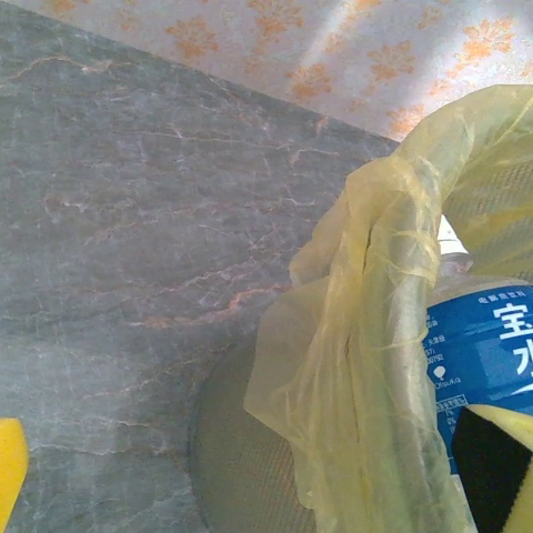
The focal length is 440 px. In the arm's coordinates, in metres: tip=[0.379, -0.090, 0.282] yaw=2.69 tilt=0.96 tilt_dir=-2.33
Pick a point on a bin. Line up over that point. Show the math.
Bin: at (371, 333)
Spot straight below the gripper: (96, 459)
Offset right in the image: about 0.039 m
Offset up in the image: about 0.025 m
Image right, in the arm's axes = (cos(yaw), sin(yaw)) = (cos(2.69), sin(2.69)) = (-0.900, 0.436)
Image up, in the arm's axes = (-sin(yaw), cos(yaw)) = (-0.436, -0.900)
Move = offset right * image right + offset up * image up = 0.039 * (-0.900, 0.436) + 0.025 * (-0.436, -0.900) = (-0.046, -0.005) m
Target = tip + move = (0.379, -0.090) + (-0.046, -0.005) = (0.333, -0.095) m
Distance to move = sqrt((-0.046)^2 + (-0.005)^2) = 0.046 m
Lined up already (within 0.02 m)? 0.046 >= 0.02, so no
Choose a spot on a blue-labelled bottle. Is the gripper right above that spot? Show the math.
Blue-labelled bottle: at (510, 347)
Spot straight below the gripper: (96, 459)
Offset right in the image: about 0.081 m
Offset up in the image: about 0.024 m
Image right, in the arm's axes = (cos(yaw), sin(yaw)) = (cos(2.69), sin(2.69)) = (-0.900, 0.436)
Image up, in the arm's axes = (-sin(yaw), cos(yaw)) = (-0.436, -0.900)
Move = offset right * image right + offset up * image up = 0.081 * (-0.900, 0.436) + 0.024 * (-0.436, -0.900) = (-0.083, 0.014) m
Target = tip + move = (0.379, -0.090) + (-0.083, 0.014) = (0.296, -0.076) m
Distance to move = sqrt((-0.083)^2 + 0.014^2) = 0.084 m
Lined up (within 0.02 m)? 0.084 >= 0.02, so no
